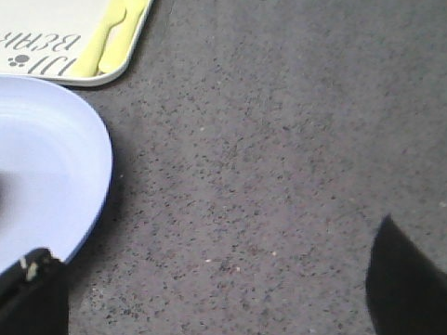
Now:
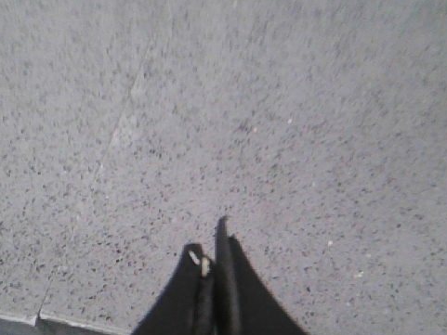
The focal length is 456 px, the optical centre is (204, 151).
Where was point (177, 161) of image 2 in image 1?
[155, 321]
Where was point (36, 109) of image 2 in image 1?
out of view
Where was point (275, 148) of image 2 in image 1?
[263, 288]
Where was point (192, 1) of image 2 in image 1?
[159, 130]
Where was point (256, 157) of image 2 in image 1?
[243, 303]
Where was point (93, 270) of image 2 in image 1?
out of view
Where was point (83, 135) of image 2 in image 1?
hidden
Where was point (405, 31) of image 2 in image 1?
[379, 135]
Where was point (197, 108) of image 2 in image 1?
[173, 250]
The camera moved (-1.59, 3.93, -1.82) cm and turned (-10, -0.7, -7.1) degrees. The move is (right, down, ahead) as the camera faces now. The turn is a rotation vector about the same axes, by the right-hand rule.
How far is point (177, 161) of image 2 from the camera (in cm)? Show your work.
Match in image 1: (155, 321)
Lens distortion: small
With the camera's turn undone = (155, 321) rotated by (10, 0.7, 7.1) degrees = (148, 229)
Disparity in y = 229 - 161 = 68 px
Pixels from centre = 229 - 151 = 78 px
Depth = (focal length * move down - pixels from centre * move ahead) / disparity = (456 * 3.93 - 78 * (-1.82)) / 68 = (1792.08 - (-141.96)) / 68 = 1934.04 / 68 = 28.4 cm
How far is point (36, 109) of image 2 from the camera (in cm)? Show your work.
Match in image 1: out of view, so can't triangulate
Depth ~ 31.1 cm
